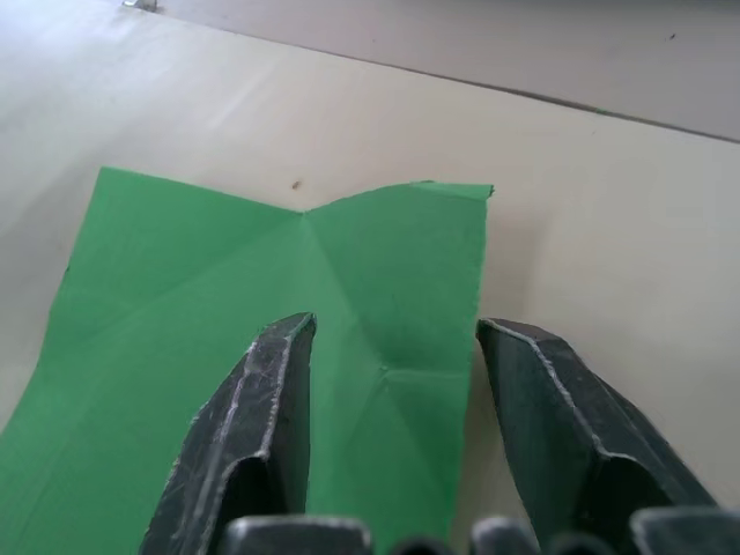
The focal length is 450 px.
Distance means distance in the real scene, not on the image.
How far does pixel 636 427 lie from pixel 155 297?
0.139 m

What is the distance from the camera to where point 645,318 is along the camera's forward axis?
0.358ft

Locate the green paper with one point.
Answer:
(232, 300)

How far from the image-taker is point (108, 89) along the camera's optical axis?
240 millimetres

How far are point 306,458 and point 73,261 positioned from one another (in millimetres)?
124

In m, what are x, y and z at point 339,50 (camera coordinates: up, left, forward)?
(0.098, 0.014, 0.198)

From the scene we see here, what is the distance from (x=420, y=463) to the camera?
0.308 ft

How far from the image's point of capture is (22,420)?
145 millimetres

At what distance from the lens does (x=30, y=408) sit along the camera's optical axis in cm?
14.6

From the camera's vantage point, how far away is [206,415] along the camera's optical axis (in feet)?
0.219

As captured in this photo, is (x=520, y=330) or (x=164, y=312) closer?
(x=520, y=330)

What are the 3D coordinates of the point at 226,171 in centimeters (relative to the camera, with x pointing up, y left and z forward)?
(4.1, 5.7, 17.9)

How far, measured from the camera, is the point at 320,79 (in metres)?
0.190

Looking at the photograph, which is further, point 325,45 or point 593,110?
point 325,45

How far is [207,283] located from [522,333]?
10.1 centimetres

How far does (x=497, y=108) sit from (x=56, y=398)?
0.175 meters

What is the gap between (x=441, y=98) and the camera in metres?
0.166

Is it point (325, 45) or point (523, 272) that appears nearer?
point (523, 272)
